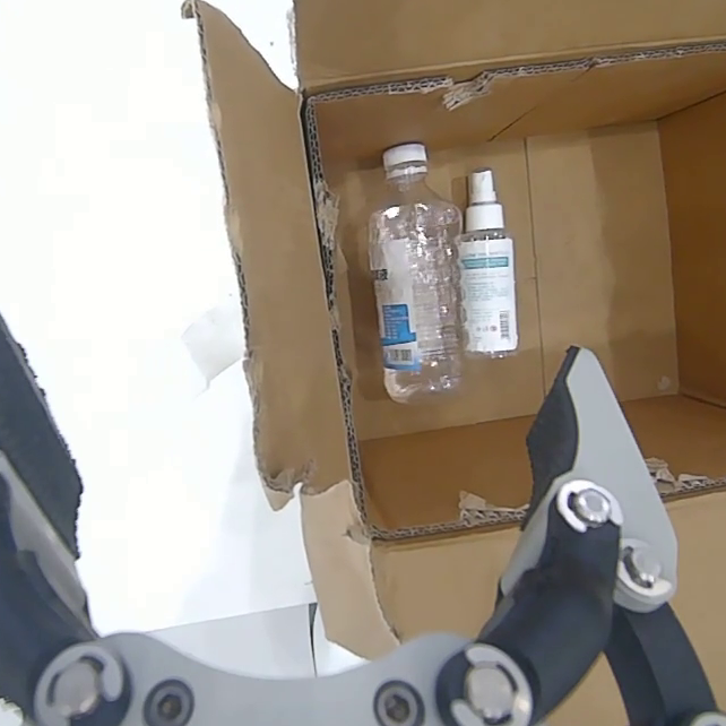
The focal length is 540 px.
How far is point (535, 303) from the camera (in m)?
0.43
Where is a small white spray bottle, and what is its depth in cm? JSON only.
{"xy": [491, 274], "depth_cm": 39.0}
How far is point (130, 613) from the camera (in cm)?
45.0
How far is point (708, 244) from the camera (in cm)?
39.6
